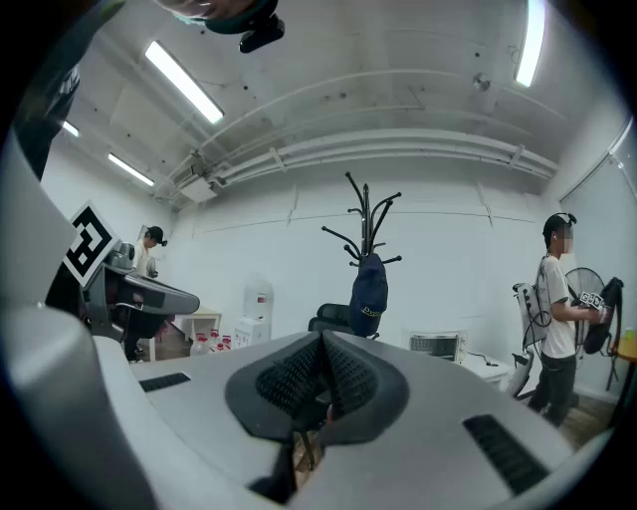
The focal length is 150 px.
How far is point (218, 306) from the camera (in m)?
2.086
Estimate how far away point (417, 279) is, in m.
1.318
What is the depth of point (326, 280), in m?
1.626
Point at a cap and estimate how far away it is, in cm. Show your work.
Location: (368, 303)
Edge pixels: (352, 292), (386, 298)
Size in the image = √((386 - 352)² + (298 - 292)²) = 35 px
Physical size ≈ 11.1 cm
Depth = focal length × physical size / size in the image = 150 × 11.1 / 35 = 47.6 cm
